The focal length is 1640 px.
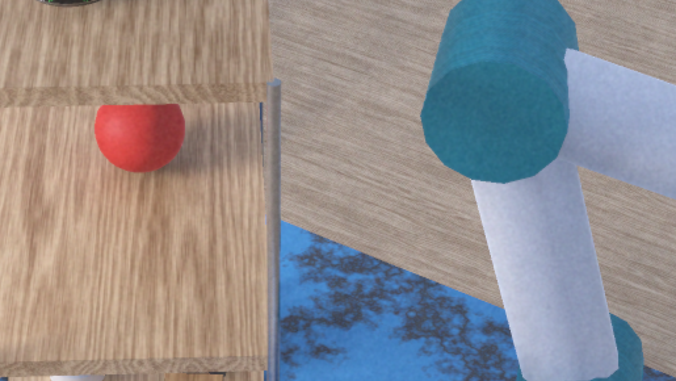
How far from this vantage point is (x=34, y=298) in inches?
50.27

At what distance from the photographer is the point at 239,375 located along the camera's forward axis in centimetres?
156.8

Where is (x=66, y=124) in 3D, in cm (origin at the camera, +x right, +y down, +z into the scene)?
(-24.6, -6.0, 147.2)

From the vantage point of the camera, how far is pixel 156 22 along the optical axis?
1144mm

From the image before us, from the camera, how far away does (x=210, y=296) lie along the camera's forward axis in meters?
1.285

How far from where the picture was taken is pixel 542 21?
1202 millimetres

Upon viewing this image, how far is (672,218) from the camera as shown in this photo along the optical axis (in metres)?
2.878

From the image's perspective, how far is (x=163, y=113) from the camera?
4.519 feet

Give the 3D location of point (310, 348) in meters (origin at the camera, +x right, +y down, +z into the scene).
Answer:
(-0.027, 0.157, 1.624)

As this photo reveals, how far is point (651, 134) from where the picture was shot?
119.1 cm

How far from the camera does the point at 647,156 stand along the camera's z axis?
3.925 feet
